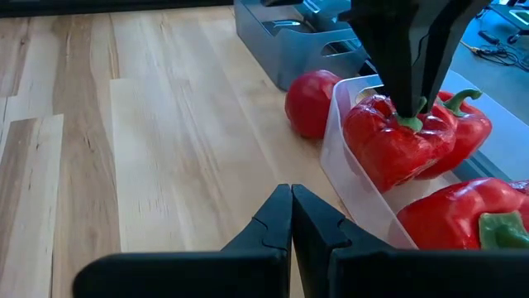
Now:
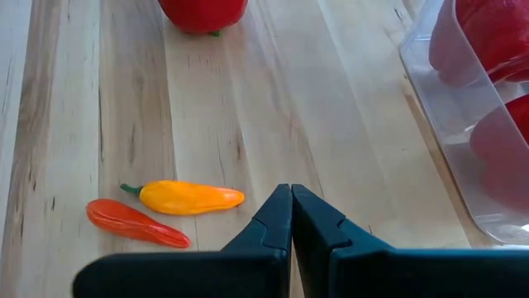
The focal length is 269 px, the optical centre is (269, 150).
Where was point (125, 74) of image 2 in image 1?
[79, 231]
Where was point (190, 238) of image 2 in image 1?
out of view
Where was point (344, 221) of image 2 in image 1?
on the gripper
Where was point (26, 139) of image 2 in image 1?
out of view
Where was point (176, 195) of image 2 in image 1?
out of view
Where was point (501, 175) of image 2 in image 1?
hidden
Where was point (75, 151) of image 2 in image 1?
out of view
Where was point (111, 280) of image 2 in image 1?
on the gripper
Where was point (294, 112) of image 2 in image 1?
hidden
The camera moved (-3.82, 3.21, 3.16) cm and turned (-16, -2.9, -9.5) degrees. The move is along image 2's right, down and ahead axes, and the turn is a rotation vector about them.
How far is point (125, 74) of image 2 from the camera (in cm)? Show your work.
In image 1: (79, 231)
Lens distortion: small
Without the rotation = (79, 231) rotated by (16, 2.9, 9.5) degrees = (99, 124)
Parallax in y = 124 - 74 = 50 px
Pixels from centre = 124 - 150 = -26 px
Depth = (focal length * move down - pixels from centre * move ahead) / parallax = (269 * 3.21 - (-26) * 3.16) / 50 = (863.49 - (-82.16)) / 50 = 945.65 / 50 = 18.9 cm
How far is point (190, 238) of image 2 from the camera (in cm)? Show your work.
In image 1: out of view, so can't triangulate
Depth: about 15.1 cm
